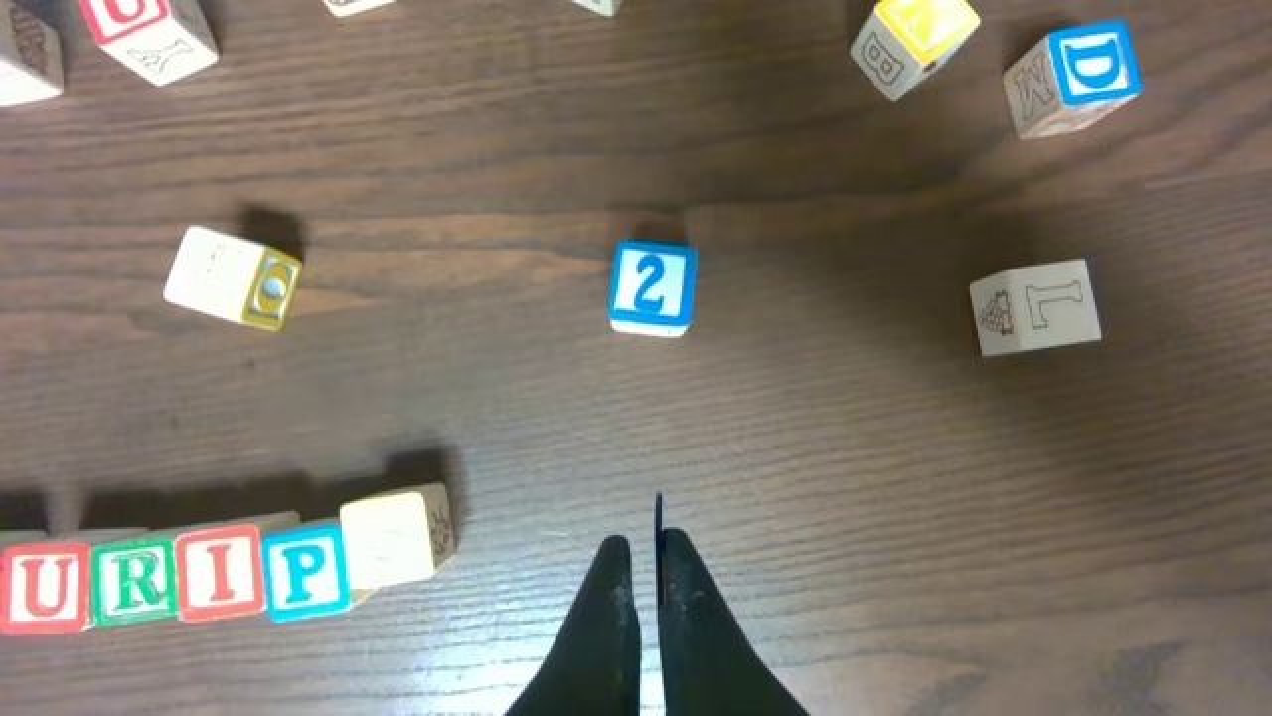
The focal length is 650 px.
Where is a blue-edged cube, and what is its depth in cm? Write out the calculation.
Location: (656, 267)
Edges: (649, 334), (657, 245)
Size in pixels = sqrt((657 - 649)**2 + (334 - 245)**2) = 89 px
Real size ~ 3.2 cm
Depth = focal length * real size / size in pixels = 650 * 3.2 / 89 = 23.4 cm
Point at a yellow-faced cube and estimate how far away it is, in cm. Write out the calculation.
Location: (231, 277)
Edges: (221, 316), (246, 241)
Size in pixels = sqrt((246 - 221)**2 + (316 - 241)**2) = 79 px
Real size ~ 2.9 cm
Depth = focal length * real size / size in pixels = 650 * 2.9 / 79 = 23.9 cm
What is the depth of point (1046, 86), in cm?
24.7
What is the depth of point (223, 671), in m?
0.252
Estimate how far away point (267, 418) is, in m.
0.260
